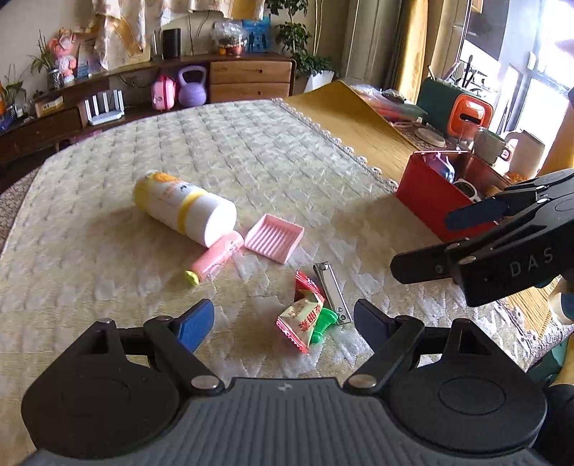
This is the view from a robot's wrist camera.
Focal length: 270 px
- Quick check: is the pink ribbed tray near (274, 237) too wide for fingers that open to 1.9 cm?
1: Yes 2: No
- 1
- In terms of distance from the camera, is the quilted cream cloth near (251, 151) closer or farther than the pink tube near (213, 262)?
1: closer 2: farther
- 2
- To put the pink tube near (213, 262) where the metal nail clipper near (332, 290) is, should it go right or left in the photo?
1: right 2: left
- 1
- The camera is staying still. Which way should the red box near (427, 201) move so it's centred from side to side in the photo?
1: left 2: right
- 1
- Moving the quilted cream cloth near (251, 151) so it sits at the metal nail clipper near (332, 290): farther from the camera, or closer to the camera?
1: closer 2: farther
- 1
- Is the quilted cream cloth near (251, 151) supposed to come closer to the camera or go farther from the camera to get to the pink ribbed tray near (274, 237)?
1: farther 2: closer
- 2
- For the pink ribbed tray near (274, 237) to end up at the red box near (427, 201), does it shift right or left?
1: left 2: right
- 2
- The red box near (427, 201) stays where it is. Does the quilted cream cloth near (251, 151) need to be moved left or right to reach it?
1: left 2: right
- 2
